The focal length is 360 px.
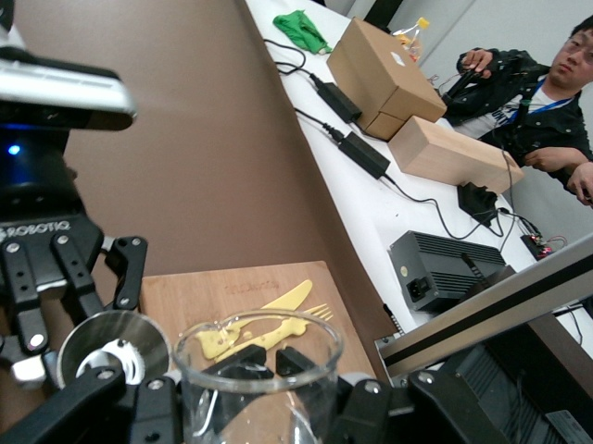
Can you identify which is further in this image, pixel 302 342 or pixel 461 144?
pixel 461 144

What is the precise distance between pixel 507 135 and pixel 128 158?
4.339ft

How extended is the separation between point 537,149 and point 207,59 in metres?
1.154

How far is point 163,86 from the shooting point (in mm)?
571

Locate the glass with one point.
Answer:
(260, 365)

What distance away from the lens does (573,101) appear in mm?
1227

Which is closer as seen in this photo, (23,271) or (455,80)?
(23,271)

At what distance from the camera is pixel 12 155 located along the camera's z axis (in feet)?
0.643

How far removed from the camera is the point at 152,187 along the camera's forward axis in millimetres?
447

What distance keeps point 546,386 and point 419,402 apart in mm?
486

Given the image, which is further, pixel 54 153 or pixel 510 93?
pixel 510 93

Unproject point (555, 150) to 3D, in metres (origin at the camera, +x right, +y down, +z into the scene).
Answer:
(0.874, -0.250, 1.209)

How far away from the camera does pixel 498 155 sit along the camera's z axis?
92.3 cm

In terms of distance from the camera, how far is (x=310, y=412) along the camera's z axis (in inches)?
3.72

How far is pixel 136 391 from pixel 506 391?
0.507m

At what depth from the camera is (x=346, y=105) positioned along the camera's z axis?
80.8 centimetres

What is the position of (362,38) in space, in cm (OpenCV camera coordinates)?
(15.3, -44.5, 85.4)

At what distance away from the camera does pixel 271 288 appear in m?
0.425
